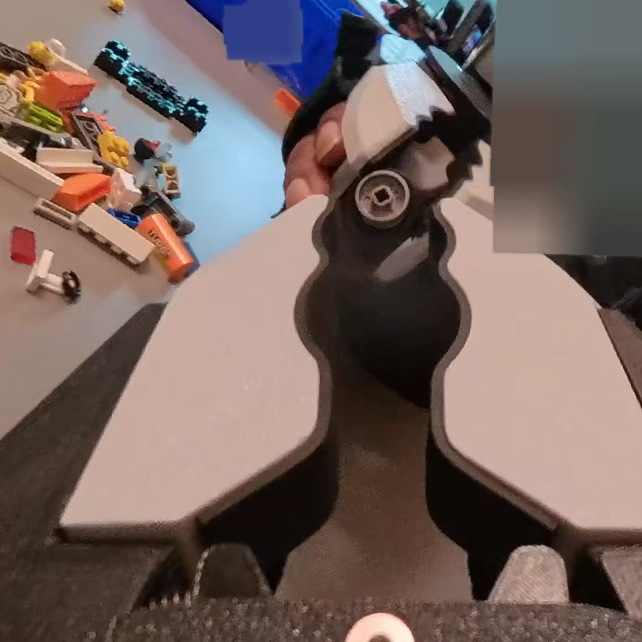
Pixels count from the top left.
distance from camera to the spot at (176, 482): 72 millimetres
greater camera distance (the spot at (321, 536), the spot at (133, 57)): The spot at (133, 57)
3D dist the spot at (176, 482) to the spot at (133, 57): 453 millimetres
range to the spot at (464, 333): 87 millimetres
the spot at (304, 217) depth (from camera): 115 millimetres
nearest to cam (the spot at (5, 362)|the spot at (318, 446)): The spot at (318, 446)
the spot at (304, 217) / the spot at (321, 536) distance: 165 millimetres
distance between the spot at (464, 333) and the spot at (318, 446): 28 millimetres
